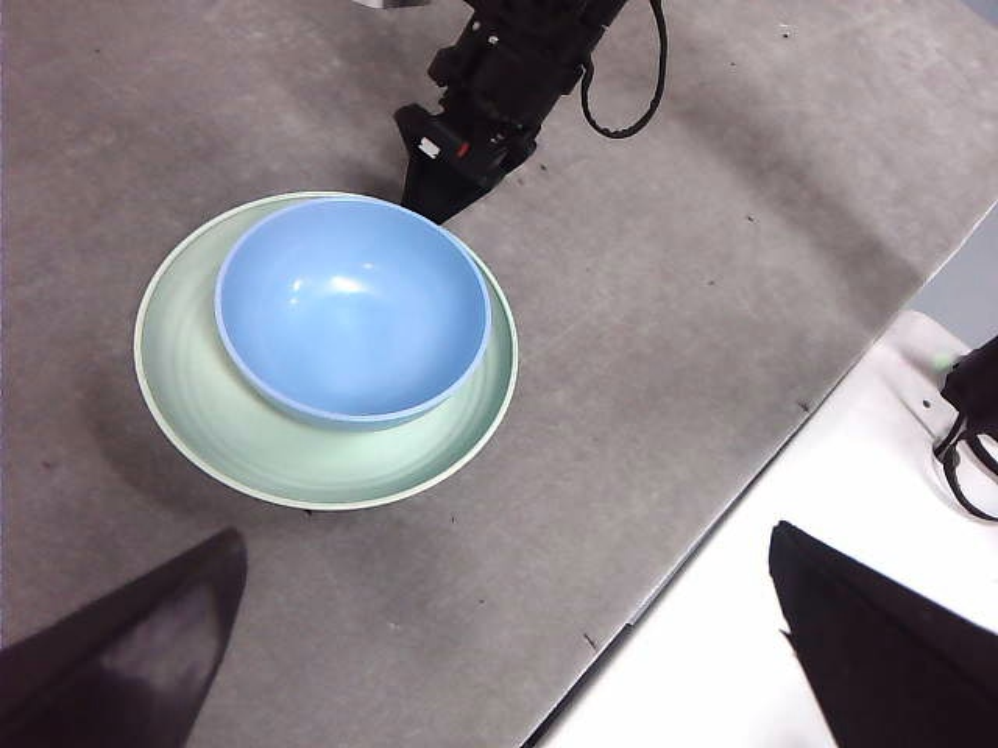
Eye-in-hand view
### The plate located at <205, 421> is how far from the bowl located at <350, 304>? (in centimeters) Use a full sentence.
From the bowl located at <350, 304> to the plate located at <205, 421> it is 10.1 cm.

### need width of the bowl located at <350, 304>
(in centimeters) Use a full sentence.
The bowl located at <350, 304> has a width of 13.3 cm.

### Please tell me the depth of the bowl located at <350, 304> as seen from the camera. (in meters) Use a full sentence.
The camera is separated from the bowl located at <350, 304> by 0.397 m.

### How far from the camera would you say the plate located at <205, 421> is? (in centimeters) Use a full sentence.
Measured from the camera, the plate located at <205, 421> is 34.0 cm away.

